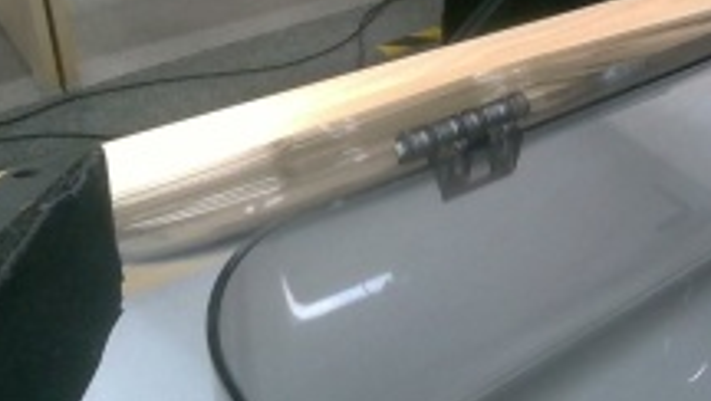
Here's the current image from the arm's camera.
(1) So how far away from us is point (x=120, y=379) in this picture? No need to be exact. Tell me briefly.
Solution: 200 mm or so.
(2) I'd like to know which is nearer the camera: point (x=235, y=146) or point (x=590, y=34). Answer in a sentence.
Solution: Point (x=235, y=146) is closer to the camera.
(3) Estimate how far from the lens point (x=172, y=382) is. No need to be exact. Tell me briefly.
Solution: 200 mm or so.
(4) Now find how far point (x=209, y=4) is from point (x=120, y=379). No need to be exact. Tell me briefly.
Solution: Roughly 1634 mm.
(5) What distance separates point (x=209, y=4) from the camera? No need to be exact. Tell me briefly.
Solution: About 1717 mm from the camera.
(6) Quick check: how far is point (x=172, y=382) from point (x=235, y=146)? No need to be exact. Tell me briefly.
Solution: About 135 mm apart.
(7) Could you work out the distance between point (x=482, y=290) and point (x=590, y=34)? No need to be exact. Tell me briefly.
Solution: Roughly 295 mm.
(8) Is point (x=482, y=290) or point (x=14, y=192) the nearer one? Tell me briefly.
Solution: Closer: point (x=14, y=192)
